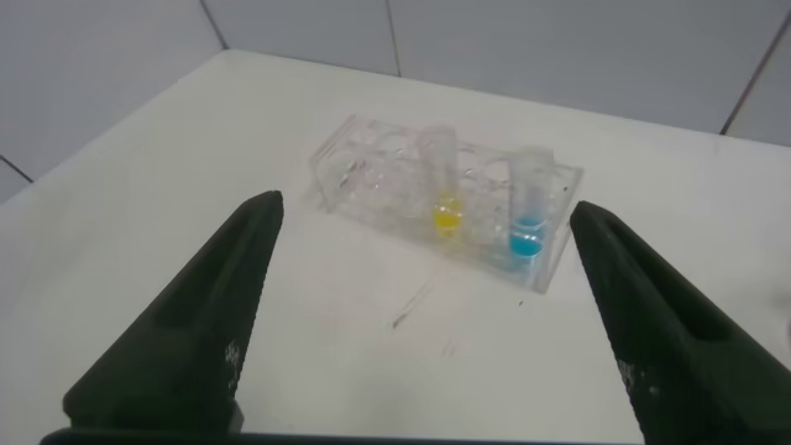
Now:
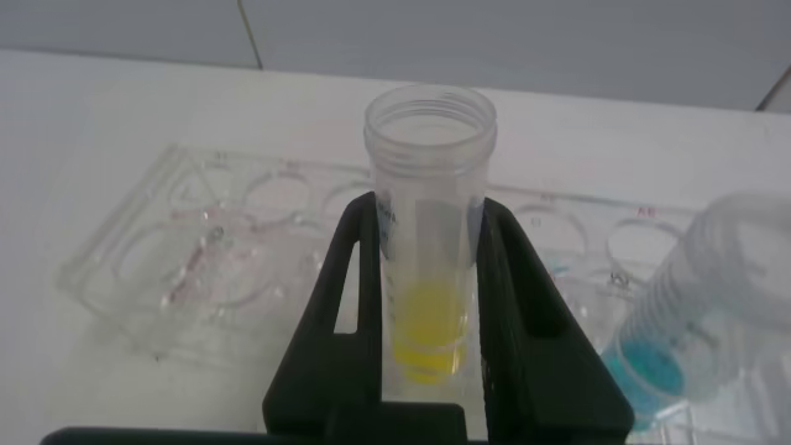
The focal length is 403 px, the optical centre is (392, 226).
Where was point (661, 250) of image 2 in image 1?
hidden
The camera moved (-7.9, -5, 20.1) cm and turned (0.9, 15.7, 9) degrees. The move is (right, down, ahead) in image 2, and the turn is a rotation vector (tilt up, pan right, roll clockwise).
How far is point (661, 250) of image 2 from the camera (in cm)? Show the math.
Match in image 1: hidden, so can't triangulate
Estimated depth ~ 22.5 cm
